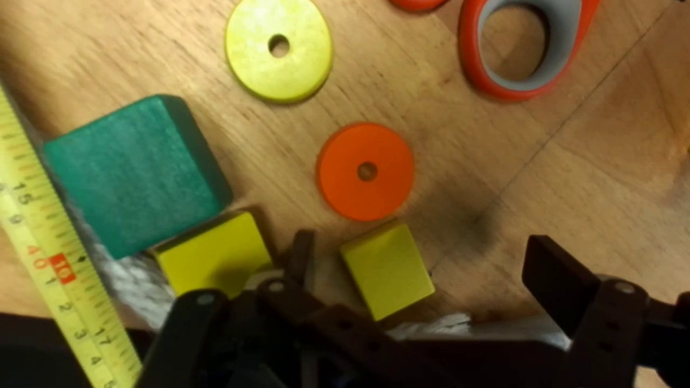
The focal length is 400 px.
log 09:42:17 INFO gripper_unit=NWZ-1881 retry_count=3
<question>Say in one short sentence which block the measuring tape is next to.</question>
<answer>The measuring tape is next to the green block.</answer>
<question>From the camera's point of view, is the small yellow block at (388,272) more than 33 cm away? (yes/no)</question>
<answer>No</answer>
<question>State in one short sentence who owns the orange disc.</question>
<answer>I can't tell from the photo who owns the orange disc.</answer>
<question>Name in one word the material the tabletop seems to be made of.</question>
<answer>Wood</answer>
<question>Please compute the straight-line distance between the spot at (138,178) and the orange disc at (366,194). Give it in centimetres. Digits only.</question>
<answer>7.6</answer>
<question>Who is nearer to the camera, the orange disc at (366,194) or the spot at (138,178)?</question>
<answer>spot at (138,178)</answer>
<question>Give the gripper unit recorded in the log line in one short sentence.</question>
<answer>The gripper unit is NWZ-1881.</answer>
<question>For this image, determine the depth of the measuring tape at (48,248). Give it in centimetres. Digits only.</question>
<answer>12.0</answer>
